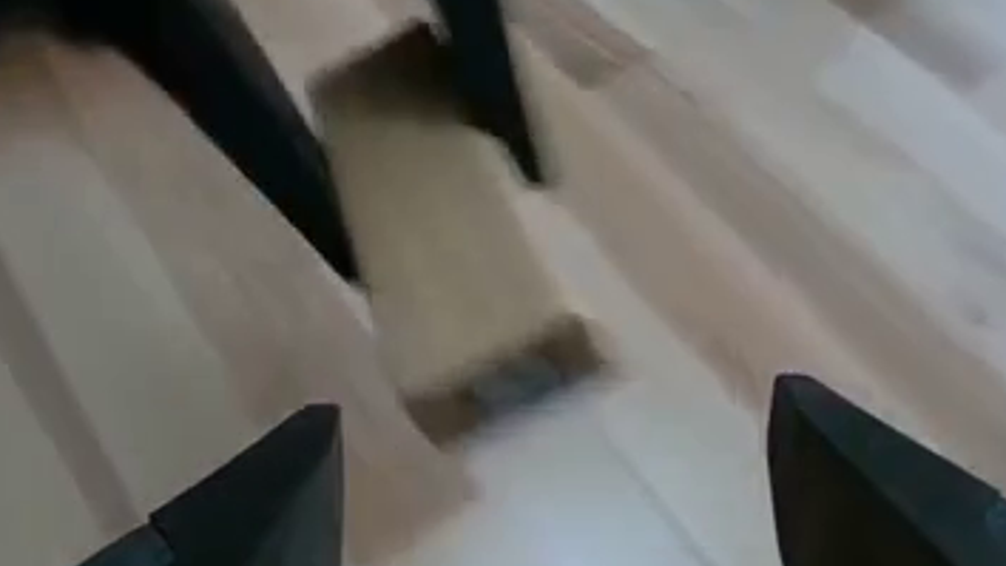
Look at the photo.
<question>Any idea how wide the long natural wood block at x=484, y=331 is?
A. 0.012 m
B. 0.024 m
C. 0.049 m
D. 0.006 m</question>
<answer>B</answer>
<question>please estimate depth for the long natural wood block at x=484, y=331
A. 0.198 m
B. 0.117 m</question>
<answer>B</answer>
